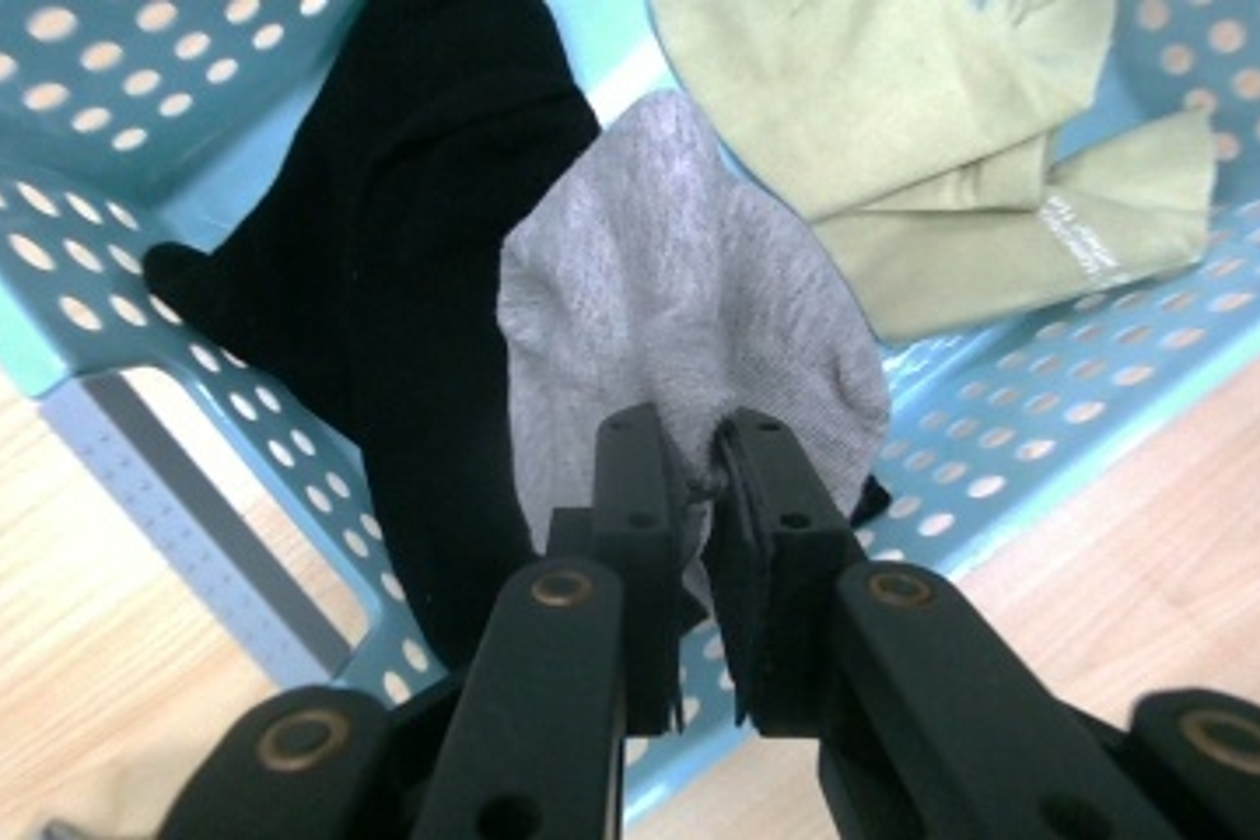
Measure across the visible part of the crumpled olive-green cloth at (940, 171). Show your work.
Physical size ≈ 13.4 cm
Endpoints: (750, 171), (1216, 171)
Size in the image = 1216 - 750 = 466 px
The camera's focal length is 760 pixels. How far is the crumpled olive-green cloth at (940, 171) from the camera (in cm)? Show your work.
Distance = focal length * physical size / size in the image = 760 * 13.4 / 466 = 21.9 cm
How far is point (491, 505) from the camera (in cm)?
21.8
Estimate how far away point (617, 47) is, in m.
0.225
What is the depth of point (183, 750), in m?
0.238
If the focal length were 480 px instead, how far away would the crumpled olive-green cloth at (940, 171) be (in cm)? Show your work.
Distance = focal length * physical size / size in the image = 480 * 13.4 / 466 = 13.8 cm
